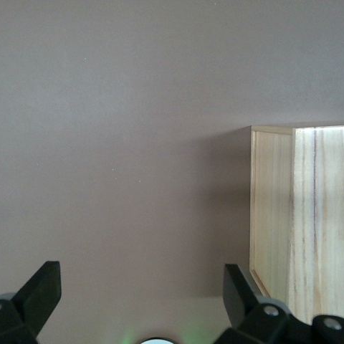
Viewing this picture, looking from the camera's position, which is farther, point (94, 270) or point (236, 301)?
point (94, 270)

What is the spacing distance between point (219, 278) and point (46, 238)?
426mm

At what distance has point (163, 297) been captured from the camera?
67.5 centimetres

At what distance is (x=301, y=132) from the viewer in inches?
15.80

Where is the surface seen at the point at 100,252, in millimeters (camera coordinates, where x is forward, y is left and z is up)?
(652, 170, -192)

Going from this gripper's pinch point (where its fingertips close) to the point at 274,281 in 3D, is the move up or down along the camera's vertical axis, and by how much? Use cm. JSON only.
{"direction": "down", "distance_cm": 13.7}

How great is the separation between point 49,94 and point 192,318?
0.62 metres

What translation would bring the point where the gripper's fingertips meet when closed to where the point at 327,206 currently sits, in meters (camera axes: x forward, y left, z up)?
(0.258, -0.250, 0.012)

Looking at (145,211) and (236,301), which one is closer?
(236,301)

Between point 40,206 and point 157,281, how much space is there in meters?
0.33

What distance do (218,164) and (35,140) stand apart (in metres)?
0.41

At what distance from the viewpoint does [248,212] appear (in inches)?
25.30

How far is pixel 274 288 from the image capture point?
0.52m

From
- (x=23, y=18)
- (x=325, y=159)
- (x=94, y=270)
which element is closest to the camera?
(x=325, y=159)

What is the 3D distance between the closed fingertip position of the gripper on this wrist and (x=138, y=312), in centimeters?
59.6

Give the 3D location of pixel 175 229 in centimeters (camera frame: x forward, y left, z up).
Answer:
(64.6, -0.7, -13.2)

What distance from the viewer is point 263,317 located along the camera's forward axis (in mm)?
104

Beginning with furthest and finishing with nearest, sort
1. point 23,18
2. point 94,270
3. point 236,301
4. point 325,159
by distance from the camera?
point 94,270 → point 23,18 → point 325,159 → point 236,301

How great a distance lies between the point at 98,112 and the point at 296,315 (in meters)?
0.53

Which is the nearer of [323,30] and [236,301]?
[236,301]

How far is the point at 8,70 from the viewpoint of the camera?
1.889 ft

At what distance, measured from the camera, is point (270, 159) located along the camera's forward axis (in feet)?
1.67

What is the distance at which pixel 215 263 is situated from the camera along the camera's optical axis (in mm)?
663

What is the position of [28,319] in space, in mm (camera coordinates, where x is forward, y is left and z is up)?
(117, 63, -65)

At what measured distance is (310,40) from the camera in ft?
1.91

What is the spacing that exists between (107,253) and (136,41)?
0.48m

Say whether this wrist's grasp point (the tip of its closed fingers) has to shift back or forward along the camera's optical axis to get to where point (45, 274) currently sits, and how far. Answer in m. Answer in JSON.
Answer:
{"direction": "back", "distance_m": 0.031}
